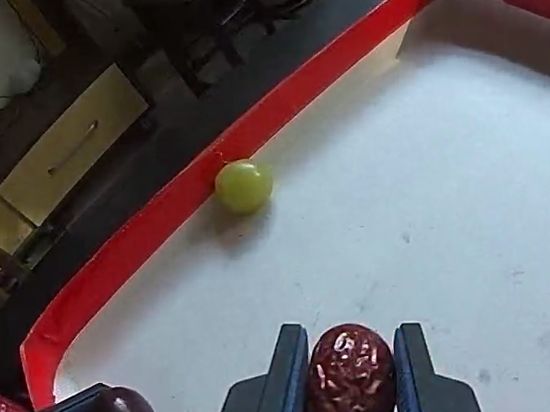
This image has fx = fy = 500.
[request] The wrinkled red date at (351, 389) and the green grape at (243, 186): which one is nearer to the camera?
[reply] Depth-wise, of the wrinkled red date at (351, 389) and the green grape at (243, 186), the nearer is the wrinkled red date.
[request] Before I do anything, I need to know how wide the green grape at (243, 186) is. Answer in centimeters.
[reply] From the image, the width of the green grape at (243, 186) is estimated at 2.7 cm.
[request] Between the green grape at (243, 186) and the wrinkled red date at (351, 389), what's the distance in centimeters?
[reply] The Euclidean distance from the green grape at (243, 186) to the wrinkled red date at (351, 389) measures 13.1 cm.
